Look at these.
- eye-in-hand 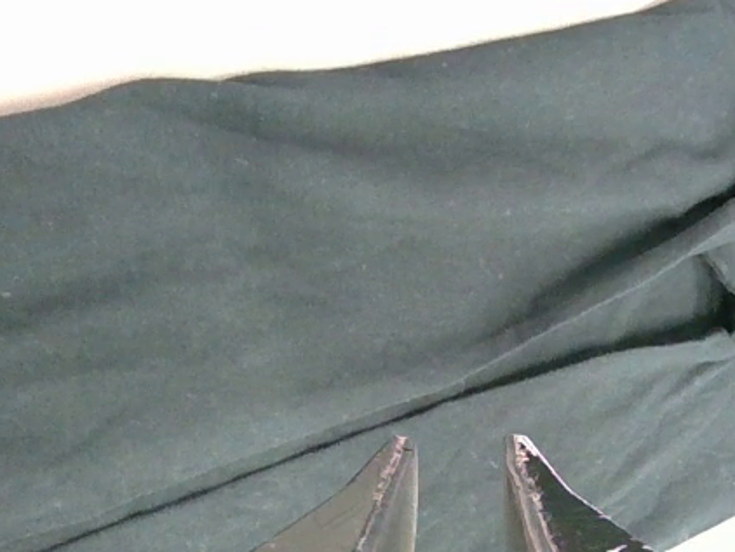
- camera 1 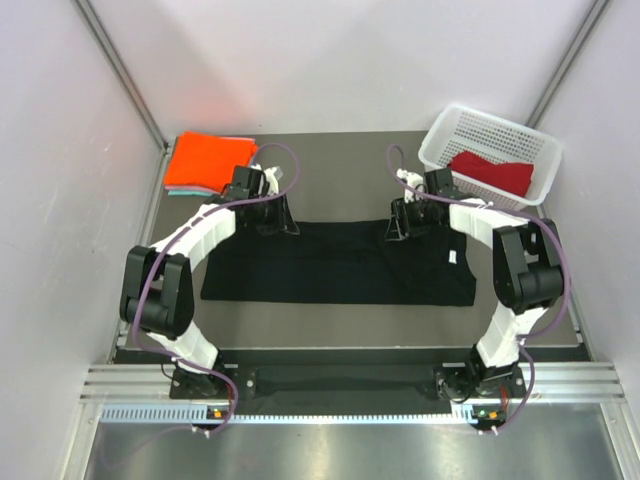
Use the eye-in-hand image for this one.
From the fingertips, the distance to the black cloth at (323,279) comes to 8.5 centimeters.
